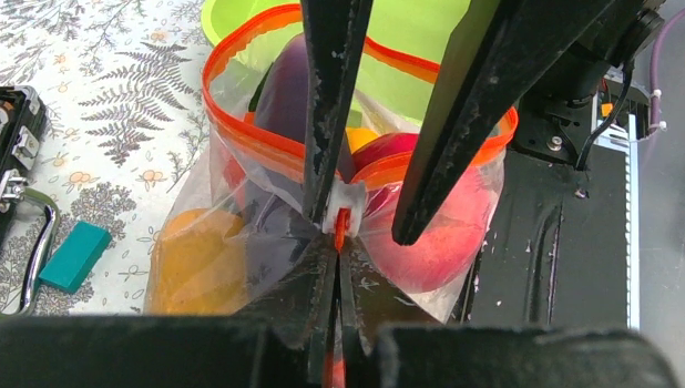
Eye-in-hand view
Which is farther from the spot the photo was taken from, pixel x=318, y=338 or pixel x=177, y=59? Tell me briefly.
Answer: It would be pixel x=177, y=59.
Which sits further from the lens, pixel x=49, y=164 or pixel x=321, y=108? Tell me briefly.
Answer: I think pixel x=49, y=164.
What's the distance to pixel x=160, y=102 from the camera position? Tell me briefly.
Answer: Roughly 17.8 inches.
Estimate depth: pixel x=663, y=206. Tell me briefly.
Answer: That's 16.8 inches.
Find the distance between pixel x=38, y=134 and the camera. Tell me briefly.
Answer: Pixel x=38, y=134 sits about 16.0 inches away.
